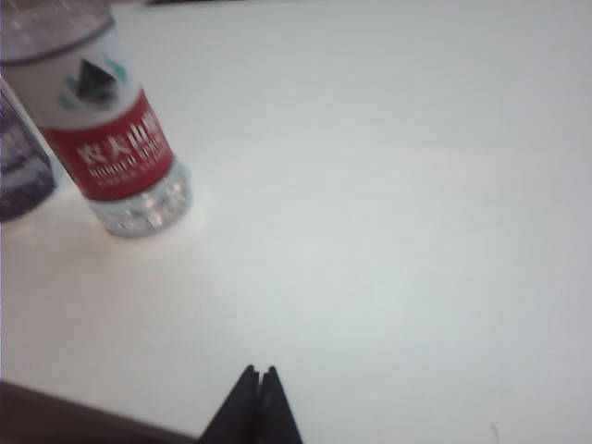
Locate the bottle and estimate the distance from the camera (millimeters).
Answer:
(110,139), 227 millimeters

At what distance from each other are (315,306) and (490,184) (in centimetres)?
13.7

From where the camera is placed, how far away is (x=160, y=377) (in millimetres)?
206

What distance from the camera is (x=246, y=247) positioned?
0.849ft

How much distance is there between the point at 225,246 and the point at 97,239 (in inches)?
3.70

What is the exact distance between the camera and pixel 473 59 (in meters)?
0.38

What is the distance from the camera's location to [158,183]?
0.26 m

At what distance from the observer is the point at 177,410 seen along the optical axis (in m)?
0.19

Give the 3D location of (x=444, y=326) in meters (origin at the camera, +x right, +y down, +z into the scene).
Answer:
(0.068, 0.050, 0.202)

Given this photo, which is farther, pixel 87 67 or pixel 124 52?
pixel 124 52

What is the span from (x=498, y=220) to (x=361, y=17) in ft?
1.14

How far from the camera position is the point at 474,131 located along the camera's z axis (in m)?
0.30

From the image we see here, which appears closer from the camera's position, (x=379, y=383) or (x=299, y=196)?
(x=379, y=383)

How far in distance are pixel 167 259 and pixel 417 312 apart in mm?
152

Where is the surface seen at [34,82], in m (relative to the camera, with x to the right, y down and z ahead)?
(-0.126, -0.065, 0.200)

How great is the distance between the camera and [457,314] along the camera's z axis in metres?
0.20

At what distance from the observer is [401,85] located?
368 millimetres

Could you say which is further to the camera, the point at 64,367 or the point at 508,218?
the point at 508,218
